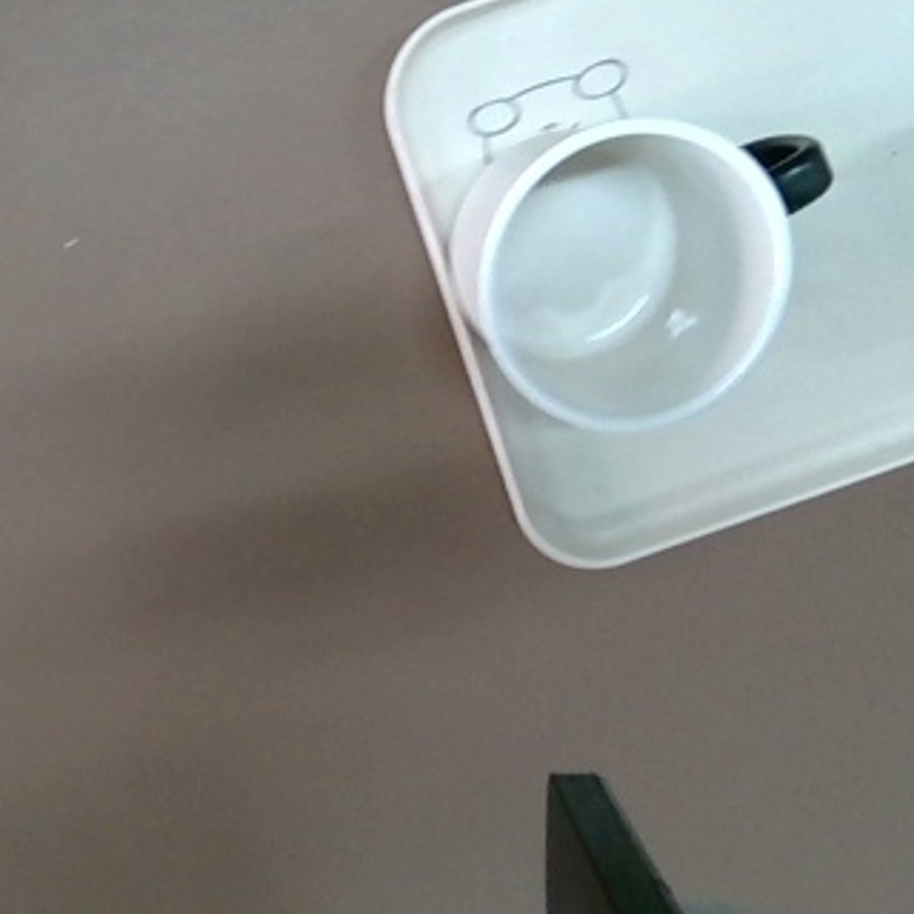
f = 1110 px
Input: Which side of the cup is the midpoint between the black handle and the cup, left or right?
Output: right
Input: If this photo were mirrored horizontally, would the cup appear to the left or right of the black handle?
Output: right
